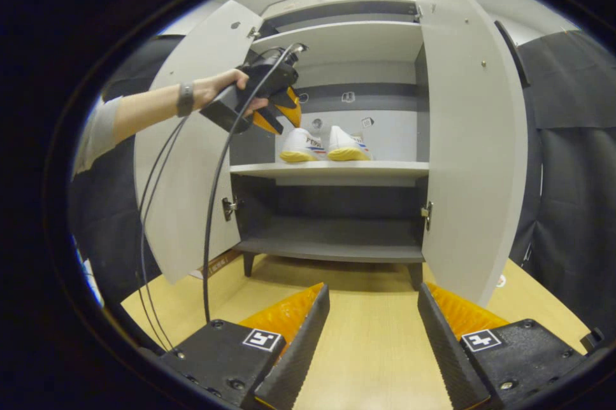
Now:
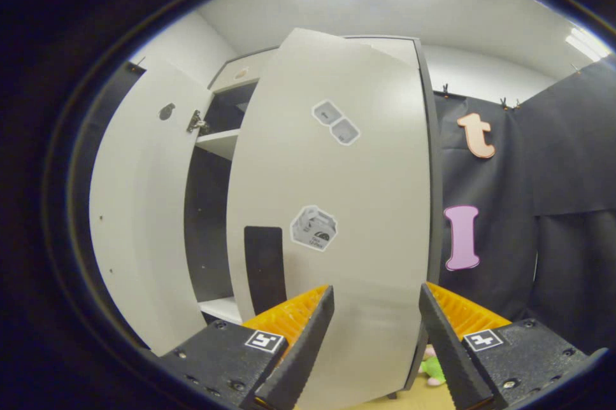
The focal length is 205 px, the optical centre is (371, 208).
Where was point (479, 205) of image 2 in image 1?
hidden
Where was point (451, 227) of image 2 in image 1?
hidden
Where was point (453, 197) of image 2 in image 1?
hidden
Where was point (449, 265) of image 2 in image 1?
hidden
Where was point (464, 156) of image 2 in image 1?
hidden
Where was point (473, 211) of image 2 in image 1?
hidden
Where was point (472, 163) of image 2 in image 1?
hidden
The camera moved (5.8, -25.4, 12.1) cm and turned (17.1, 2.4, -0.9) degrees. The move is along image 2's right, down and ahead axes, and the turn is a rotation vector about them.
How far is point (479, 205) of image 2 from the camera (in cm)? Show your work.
Match in image 1: hidden, so can't triangulate
Depth by eye ≈ 78.9 cm
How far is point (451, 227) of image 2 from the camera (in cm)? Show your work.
Match in image 1: hidden, so can't triangulate
Depth by eye ≈ 77.5 cm
